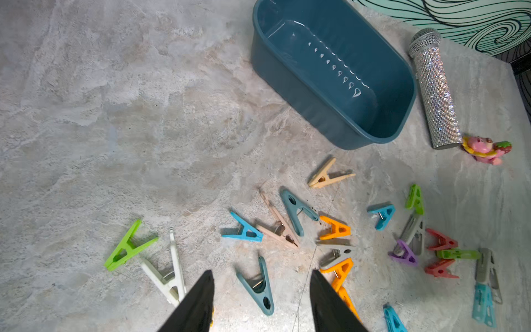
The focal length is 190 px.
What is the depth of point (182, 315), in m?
0.064
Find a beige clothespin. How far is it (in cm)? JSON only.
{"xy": [321, 180], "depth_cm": 26.4}
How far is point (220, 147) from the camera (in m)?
0.242
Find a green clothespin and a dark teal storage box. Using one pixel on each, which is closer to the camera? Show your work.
Green clothespin: pixel (117, 259), depth ≈ 18.7 cm
Dark teal storage box: pixel (323, 58), depth ≈ 32.2 cm
Compare the depths: 18.7 < 32.2
Closer to the camera: green clothespin
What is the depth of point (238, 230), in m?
0.225
